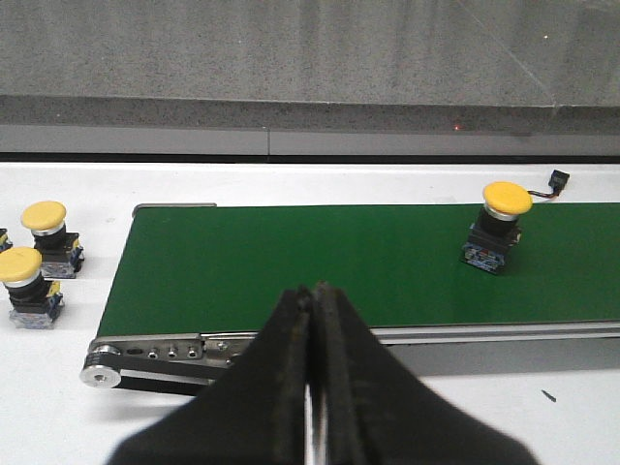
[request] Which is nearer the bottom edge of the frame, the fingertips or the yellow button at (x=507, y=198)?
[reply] the fingertips
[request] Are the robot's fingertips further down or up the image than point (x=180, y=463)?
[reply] up
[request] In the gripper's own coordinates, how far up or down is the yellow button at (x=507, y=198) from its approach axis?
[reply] down by 5.7 centimetres
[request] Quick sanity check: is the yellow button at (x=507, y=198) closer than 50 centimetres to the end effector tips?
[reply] yes
